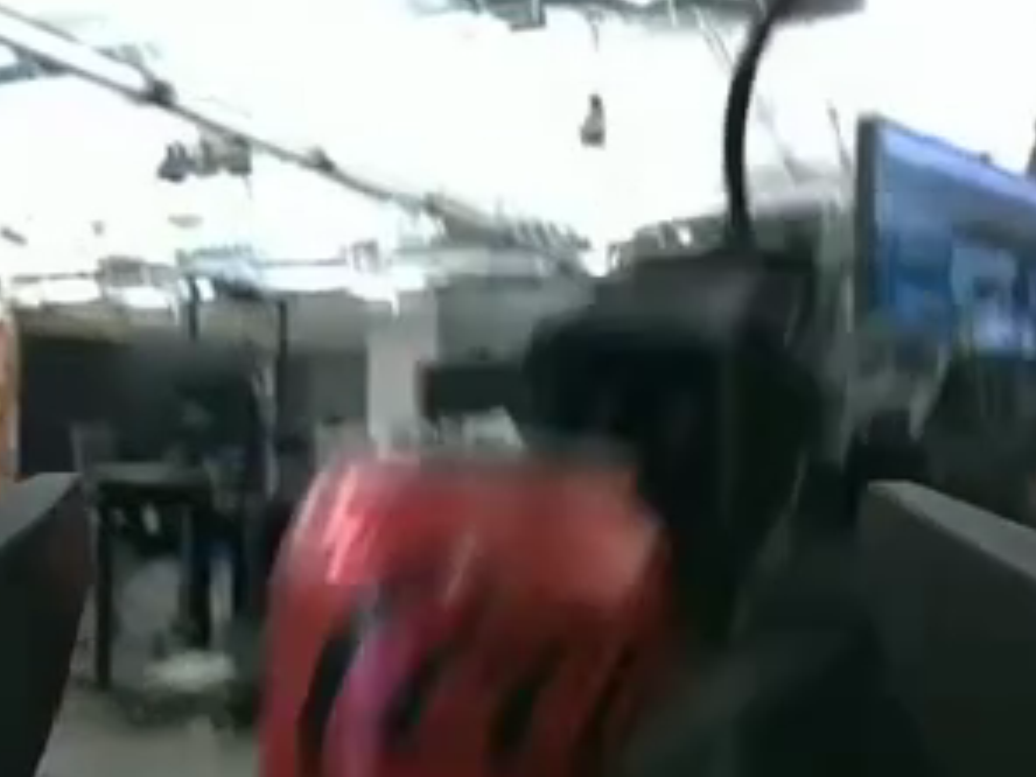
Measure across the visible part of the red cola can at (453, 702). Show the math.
Actual span ≈ 5.6 cm
Edge pixels: (264, 697), (639, 707)
Apparent span = √((639 − 264)² + (707 − 697)²) = 375 px
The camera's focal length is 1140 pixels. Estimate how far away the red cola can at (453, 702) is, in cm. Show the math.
Distance from the camera = focal length × actual span ÷ apparent span = 1140 × 5.6 ÷ 375 = 17.0 cm
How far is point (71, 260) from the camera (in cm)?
552.6
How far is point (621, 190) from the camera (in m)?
5.296
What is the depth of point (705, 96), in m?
5.193
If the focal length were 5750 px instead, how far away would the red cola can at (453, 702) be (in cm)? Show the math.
Distance from the camera = focal length × actual span ÷ apparent span = 5750 × 5.6 ÷ 375 = 85.9 cm
